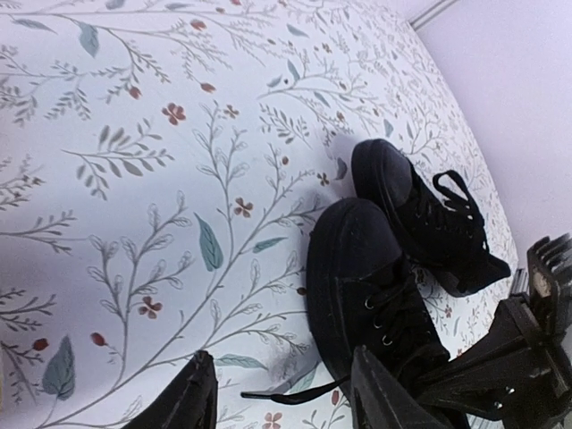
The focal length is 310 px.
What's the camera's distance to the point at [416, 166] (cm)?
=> 36.4
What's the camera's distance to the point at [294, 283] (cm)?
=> 20.2
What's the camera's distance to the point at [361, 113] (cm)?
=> 32.5
